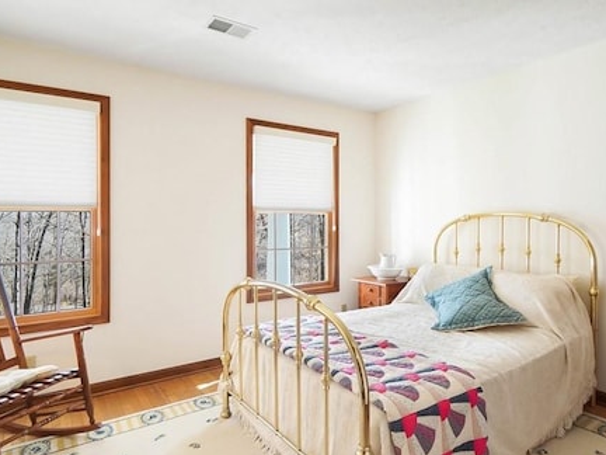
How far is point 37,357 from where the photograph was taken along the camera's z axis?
9.77 feet

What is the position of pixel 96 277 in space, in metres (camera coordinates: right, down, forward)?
(-1.54, 0.38, 3.23)

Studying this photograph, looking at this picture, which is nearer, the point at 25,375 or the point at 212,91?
the point at 25,375

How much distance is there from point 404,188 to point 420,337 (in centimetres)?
214

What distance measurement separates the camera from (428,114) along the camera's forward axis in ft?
13.2

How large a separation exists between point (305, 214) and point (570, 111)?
96.0 inches

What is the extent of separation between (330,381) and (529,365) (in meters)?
1.09

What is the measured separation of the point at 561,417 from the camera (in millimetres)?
2261

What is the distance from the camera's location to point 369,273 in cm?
460

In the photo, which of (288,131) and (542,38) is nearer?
(542,38)

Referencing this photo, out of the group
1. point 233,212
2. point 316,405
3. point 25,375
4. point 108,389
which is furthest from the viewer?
point 233,212

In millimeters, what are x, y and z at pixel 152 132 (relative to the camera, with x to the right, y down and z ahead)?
(-1182, -745, 3414)

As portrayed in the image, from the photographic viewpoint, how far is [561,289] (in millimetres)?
2605

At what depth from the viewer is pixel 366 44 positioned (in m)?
2.88

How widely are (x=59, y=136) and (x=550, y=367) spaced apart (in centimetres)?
350

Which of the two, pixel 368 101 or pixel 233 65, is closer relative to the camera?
pixel 233 65

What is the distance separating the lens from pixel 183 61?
3256 mm

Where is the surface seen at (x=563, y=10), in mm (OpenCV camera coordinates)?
(1508, -1252, 2360)

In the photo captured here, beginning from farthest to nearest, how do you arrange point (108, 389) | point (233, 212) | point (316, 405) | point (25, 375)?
point (233, 212) → point (108, 389) → point (25, 375) → point (316, 405)

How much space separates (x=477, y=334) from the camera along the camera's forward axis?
8.11ft

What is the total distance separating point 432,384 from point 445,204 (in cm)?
243

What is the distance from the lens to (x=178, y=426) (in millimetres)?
2594

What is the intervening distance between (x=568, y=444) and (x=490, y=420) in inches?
32.1
